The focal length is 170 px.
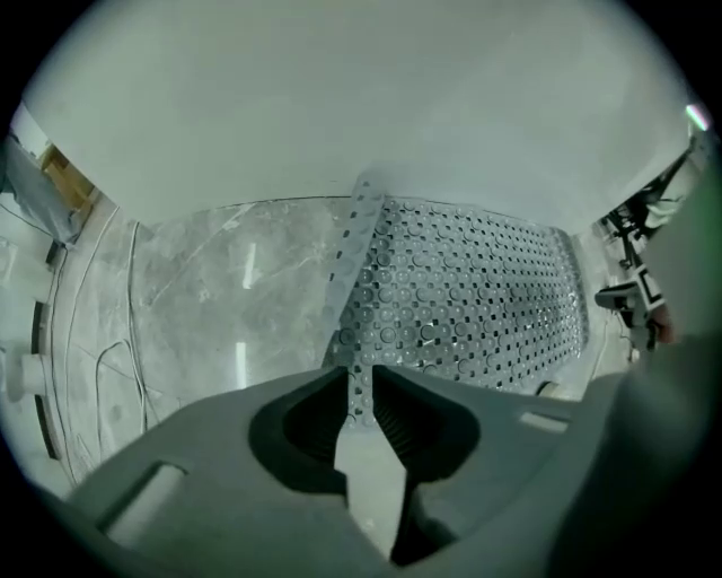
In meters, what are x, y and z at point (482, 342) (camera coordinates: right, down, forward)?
(0.186, 0.087, 0.225)

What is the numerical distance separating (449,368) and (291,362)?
8.50 inches

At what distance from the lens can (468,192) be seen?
273mm

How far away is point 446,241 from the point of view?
0.27 m

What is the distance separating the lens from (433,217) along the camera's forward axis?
285 mm

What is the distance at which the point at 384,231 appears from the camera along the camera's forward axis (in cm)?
26.6

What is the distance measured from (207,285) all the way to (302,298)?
0.17 m

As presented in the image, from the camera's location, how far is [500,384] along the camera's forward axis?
0.678 ft

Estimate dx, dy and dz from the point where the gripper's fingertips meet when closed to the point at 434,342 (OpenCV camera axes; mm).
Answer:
(94, 25, 110)

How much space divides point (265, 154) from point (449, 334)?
374 mm

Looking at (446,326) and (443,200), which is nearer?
(446,326)

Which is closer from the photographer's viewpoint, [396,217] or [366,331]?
[366,331]

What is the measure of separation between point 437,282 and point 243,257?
1.005ft

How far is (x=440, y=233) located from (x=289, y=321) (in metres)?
0.28

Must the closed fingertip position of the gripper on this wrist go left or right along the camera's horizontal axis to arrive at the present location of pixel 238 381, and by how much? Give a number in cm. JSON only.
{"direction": "left", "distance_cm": 17.8}

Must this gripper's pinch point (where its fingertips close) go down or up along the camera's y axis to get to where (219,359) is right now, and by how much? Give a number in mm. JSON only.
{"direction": "down", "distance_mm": 52}

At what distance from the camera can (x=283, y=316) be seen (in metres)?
0.22

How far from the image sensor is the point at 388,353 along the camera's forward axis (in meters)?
0.21

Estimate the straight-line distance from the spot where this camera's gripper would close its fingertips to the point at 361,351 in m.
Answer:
0.10

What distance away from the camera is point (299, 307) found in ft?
0.74

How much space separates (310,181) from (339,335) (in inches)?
9.69

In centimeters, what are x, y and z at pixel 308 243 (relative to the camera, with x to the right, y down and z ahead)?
(-8.3, -6.7, 25.5)

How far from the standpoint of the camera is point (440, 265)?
0.840 feet

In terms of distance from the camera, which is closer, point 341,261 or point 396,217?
point 341,261

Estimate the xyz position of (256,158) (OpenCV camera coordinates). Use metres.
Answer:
(-0.156, -0.190, 0.195)
